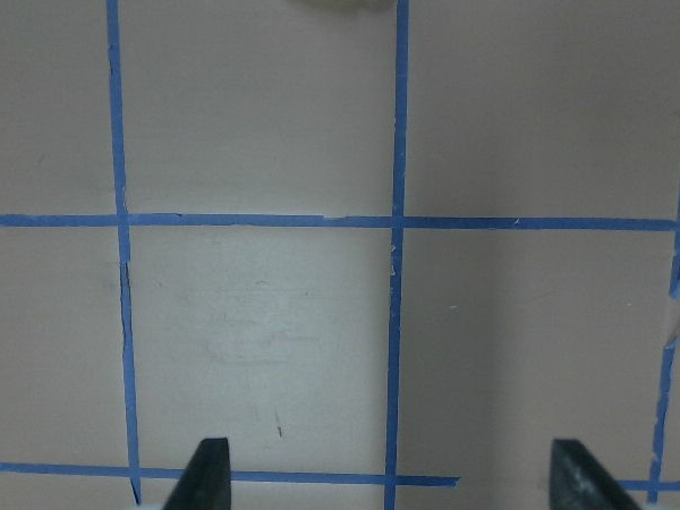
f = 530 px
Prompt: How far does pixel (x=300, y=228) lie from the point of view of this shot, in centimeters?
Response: 45.9 centimeters.

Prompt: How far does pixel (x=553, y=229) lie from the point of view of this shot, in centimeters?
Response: 45.0 centimeters.

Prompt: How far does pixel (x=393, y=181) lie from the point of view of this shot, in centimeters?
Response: 45.1 centimeters.

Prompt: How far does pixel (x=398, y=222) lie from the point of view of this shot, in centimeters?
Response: 45.5 centimeters.

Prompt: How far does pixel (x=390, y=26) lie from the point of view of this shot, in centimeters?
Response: 43.4 centimeters.

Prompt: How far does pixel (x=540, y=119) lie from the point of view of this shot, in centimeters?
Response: 43.9 centimeters.

